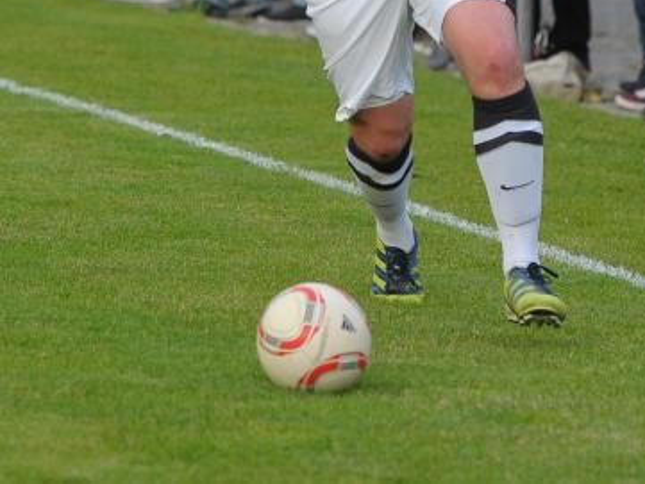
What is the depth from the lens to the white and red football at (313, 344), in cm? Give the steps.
Edges: (256, 336), (371, 336)
Physical span across the view ≈ 29.3 cm
Span in the image = 371 - 256 = 115 px
Focal length ≈ 5350 px
Depth = focal length · physical span / span in the image = 5350 · 29.3 / 115 = 1363.1 cm
